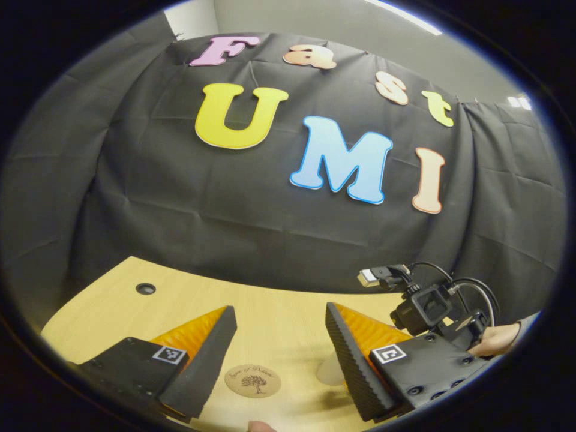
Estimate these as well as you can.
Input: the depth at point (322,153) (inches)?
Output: Point (322,153) sits about 27.6 in away.
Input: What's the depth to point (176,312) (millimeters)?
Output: Somewhere near 360 mm.
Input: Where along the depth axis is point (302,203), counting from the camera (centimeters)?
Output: Roughly 71.8 cm.
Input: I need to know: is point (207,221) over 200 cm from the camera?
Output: No
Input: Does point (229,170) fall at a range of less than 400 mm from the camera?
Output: No
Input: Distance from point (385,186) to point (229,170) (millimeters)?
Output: It's about 639 mm.
